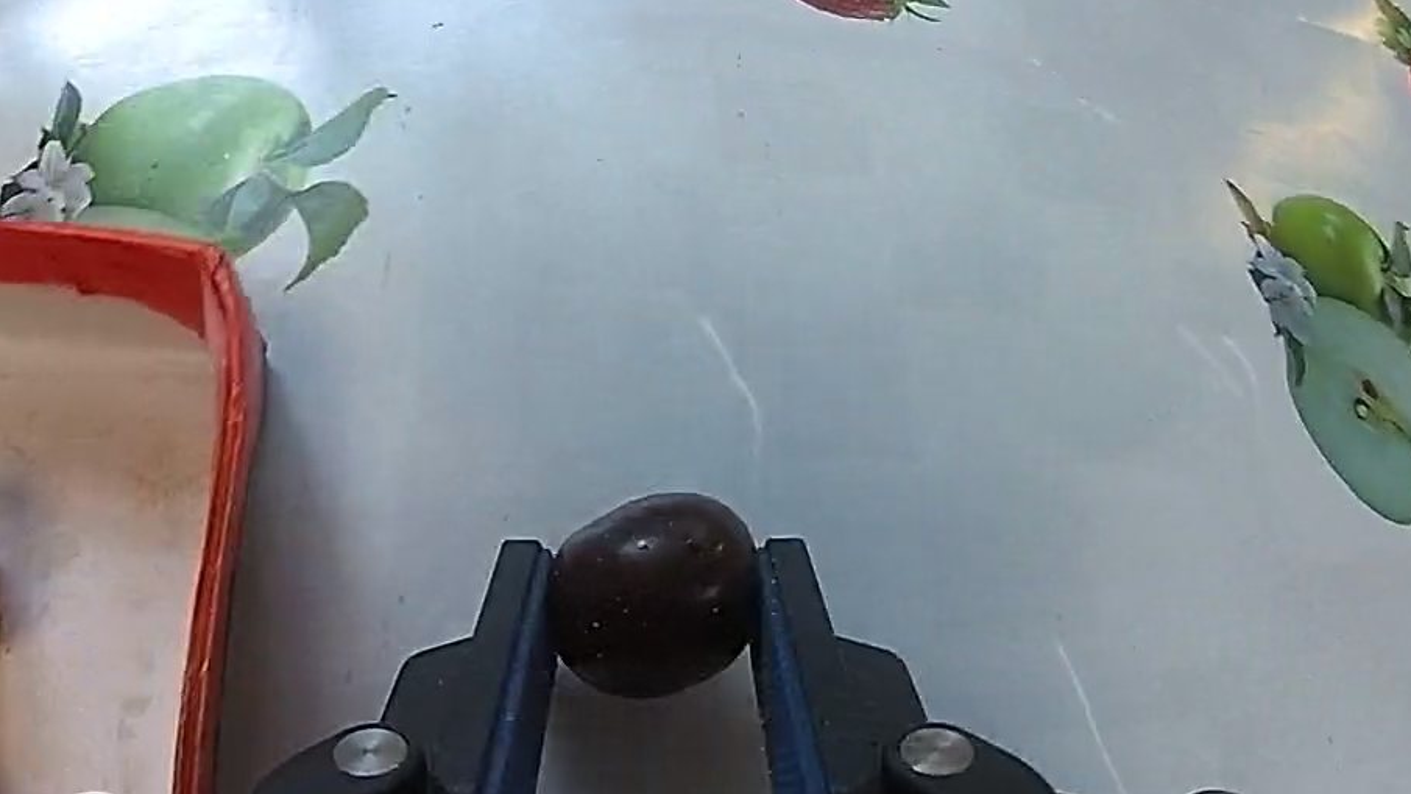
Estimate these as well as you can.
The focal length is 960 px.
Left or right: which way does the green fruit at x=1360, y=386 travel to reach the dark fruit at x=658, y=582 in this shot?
left
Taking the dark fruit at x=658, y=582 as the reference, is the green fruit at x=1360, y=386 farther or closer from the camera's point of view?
farther
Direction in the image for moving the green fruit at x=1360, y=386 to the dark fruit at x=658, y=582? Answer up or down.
down
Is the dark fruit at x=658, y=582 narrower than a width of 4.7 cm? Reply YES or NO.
YES
